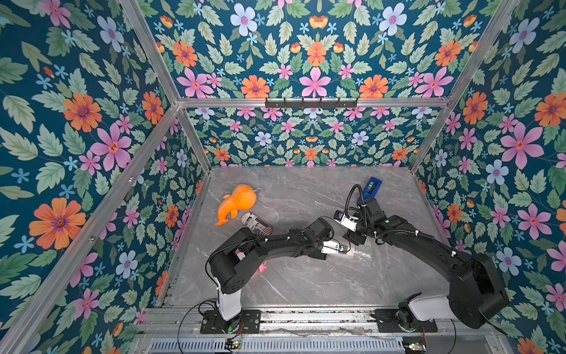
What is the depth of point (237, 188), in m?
1.029
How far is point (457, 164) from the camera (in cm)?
93.7
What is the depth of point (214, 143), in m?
1.144
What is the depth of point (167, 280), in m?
0.893
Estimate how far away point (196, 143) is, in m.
1.105
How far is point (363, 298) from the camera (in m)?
0.807
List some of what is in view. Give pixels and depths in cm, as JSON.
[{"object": "orange whale toy", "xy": [243, 197], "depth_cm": 100.5}]
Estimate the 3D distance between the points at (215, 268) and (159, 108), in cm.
73.5
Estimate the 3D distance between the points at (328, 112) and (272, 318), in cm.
87.6
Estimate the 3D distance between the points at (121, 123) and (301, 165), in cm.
81.8
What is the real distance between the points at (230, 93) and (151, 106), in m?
0.302
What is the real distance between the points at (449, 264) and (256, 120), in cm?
91.5
